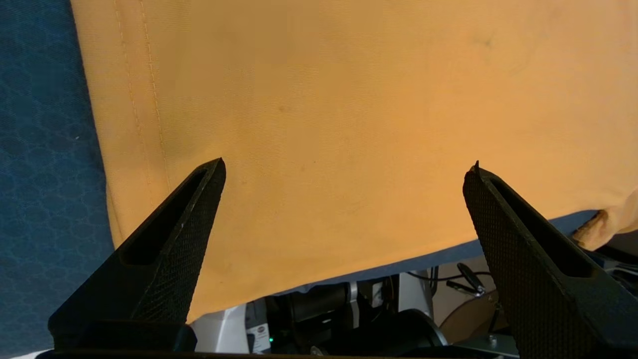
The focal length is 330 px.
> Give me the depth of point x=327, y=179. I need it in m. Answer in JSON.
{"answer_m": 0.168}
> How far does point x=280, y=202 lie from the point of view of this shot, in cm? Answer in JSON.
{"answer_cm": 16.0}
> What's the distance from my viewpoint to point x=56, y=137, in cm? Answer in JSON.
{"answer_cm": 11.6}
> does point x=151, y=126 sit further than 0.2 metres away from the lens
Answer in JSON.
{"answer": false}
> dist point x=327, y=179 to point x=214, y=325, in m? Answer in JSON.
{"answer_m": 0.487}
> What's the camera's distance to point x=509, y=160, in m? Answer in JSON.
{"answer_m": 0.221}
